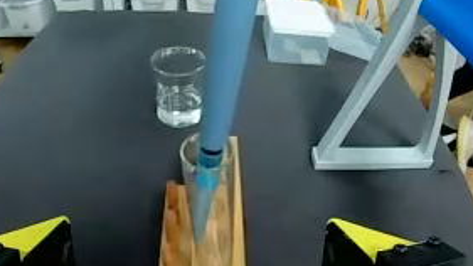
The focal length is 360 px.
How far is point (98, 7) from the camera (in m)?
2.019
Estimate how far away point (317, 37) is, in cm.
54.3
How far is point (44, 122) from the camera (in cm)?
44.7
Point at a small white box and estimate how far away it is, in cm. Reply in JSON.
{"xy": [298, 31], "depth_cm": 53.9}
